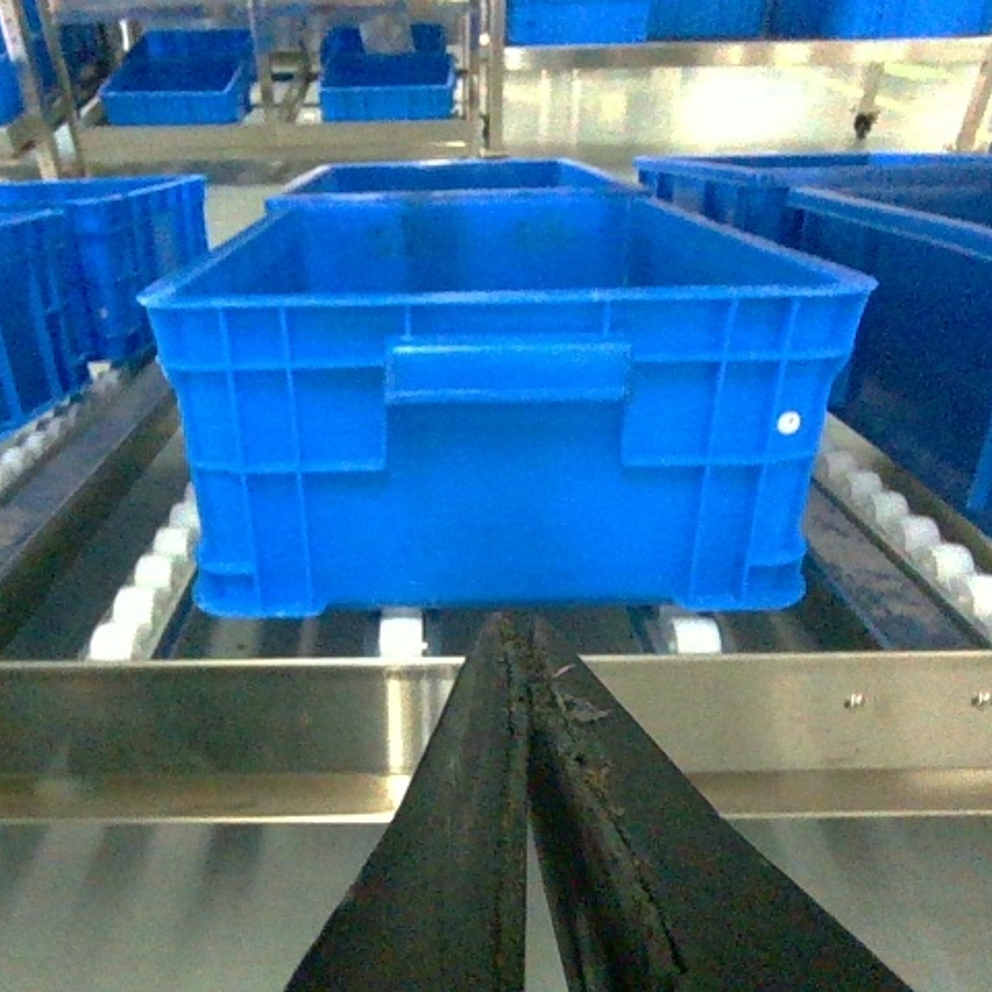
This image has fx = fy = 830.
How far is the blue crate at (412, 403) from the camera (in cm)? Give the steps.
True span ≈ 29.1 cm
Edges: (182, 407), (825, 397)
Span in the image = √((825 - 182)² + (407 - 397)²) = 643 px
Depth = focal length · true span / span in the image = 830 · 29.1 / 643 = 37.6 cm
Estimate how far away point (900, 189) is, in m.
0.76
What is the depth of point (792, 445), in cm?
38.2
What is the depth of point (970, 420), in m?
0.51
